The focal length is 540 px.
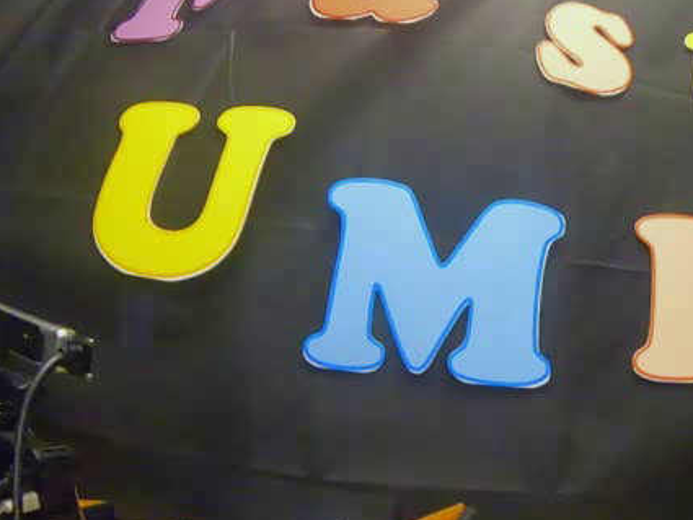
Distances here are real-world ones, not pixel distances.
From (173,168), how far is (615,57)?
769mm

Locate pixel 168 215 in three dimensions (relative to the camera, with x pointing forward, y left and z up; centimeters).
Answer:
(77.7, 28.5, 7.6)

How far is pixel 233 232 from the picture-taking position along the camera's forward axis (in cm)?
75.6

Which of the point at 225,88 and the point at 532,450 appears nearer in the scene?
the point at 532,450

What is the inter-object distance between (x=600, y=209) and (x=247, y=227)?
0.526 metres

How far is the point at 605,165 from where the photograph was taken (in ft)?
2.366

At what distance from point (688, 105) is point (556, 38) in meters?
0.276

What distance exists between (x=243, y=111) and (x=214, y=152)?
84 millimetres

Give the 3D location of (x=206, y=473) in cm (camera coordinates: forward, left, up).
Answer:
(71.0, 24.3, -33.2)

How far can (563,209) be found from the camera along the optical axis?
2.332ft

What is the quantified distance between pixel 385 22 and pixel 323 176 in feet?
1.088

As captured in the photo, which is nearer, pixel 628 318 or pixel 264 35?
pixel 628 318

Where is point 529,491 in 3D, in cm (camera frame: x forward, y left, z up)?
(63.9, -23.0, -37.2)

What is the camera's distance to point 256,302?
2.424 feet

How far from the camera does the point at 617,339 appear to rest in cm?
66.1

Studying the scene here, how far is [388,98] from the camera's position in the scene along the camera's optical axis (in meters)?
0.780

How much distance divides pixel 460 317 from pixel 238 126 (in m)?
0.477

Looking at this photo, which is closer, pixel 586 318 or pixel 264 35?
pixel 586 318

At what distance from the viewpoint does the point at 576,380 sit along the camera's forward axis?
2.162 feet

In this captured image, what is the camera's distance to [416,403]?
68.4 cm

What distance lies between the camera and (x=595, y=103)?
0.750 metres
